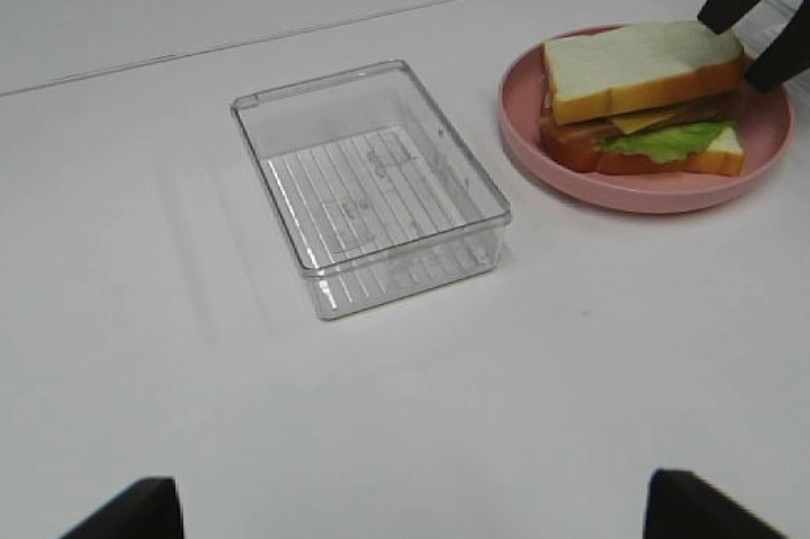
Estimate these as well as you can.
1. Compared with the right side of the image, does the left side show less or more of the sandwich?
Less
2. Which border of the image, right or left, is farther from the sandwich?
Left
